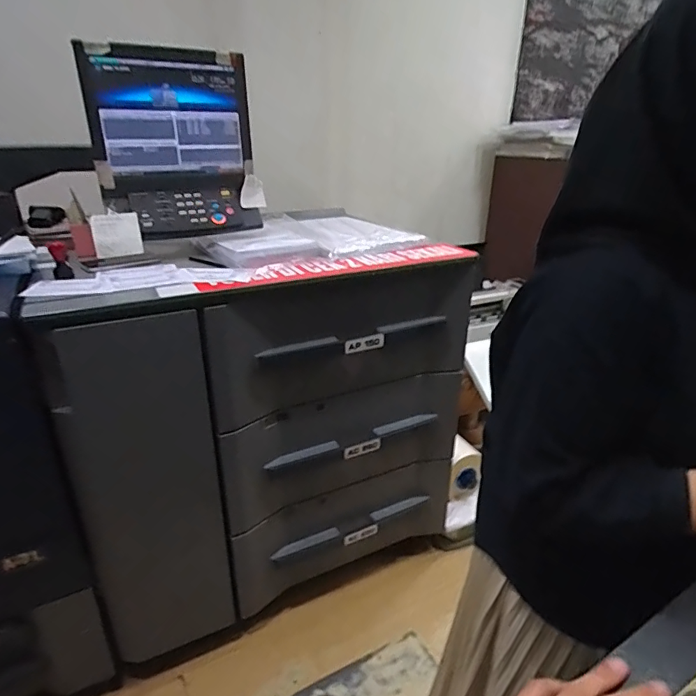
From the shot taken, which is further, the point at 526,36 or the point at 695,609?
the point at 526,36

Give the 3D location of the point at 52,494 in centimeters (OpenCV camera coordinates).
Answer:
(-62.0, 30.7, 101.3)

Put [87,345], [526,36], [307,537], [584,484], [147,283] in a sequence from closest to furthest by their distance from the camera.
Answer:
1. [584,484]
2. [87,345]
3. [147,283]
4. [307,537]
5. [526,36]

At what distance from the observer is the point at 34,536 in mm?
1008

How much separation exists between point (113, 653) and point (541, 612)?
1.087m

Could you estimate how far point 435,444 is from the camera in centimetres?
145.2

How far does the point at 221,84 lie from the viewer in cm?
114.4

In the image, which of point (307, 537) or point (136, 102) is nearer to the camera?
point (136, 102)

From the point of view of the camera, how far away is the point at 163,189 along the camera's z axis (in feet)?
3.746

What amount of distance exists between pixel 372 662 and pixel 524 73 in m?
2.673

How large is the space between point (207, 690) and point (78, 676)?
318 mm

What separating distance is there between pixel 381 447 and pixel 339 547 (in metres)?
0.355

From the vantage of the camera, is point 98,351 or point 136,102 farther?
point 136,102

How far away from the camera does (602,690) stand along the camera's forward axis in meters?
0.383

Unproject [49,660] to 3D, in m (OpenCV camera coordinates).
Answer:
(-0.703, 0.736, 1.140)

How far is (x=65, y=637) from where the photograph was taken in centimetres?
112.5

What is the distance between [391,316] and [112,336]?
651 mm

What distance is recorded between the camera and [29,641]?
1.089 meters

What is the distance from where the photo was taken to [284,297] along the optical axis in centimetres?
101.8

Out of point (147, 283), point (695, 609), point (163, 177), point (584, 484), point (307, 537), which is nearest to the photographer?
point (695, 609)

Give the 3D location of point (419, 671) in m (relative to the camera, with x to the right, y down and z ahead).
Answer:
(0.194, 0.879, 1.312)

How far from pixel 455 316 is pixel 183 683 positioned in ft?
4.007

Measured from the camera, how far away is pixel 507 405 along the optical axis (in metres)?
0.545
